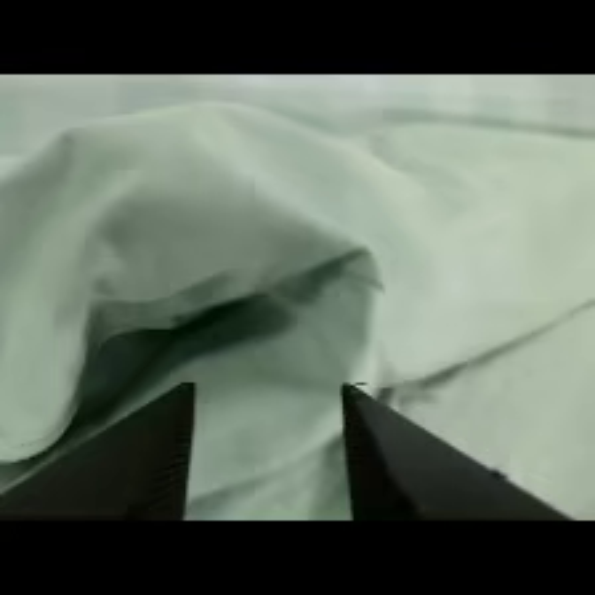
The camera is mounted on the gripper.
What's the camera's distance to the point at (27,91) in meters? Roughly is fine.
About 0.25 m.
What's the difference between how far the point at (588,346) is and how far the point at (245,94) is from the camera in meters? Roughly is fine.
The point at (588,346) sits 0.13 m further back.
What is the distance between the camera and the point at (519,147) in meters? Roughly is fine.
Maybe 0.42 m.
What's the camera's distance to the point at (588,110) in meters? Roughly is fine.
0.46 m or so.
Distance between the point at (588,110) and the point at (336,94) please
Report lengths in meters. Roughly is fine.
Roughly 0.24 m in a straight line.
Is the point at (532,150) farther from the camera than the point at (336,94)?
Yep
